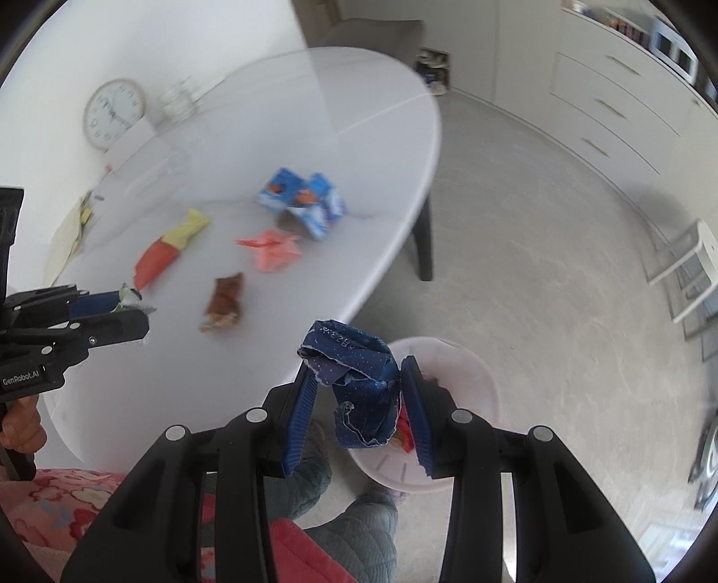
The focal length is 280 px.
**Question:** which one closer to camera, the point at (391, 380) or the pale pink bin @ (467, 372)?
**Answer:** the point at (391, 380)

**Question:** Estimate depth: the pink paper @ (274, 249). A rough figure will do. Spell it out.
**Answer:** twenty-four centimetres

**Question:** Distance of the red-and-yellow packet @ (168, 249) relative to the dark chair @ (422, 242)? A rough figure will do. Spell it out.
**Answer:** sixty-five centimetres

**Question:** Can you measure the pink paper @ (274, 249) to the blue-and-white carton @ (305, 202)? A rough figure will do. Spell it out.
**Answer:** five centimetres

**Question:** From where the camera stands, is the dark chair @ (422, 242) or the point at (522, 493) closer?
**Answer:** the point at (522, 493)

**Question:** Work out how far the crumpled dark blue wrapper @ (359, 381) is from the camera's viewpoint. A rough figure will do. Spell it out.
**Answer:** ten centimetres

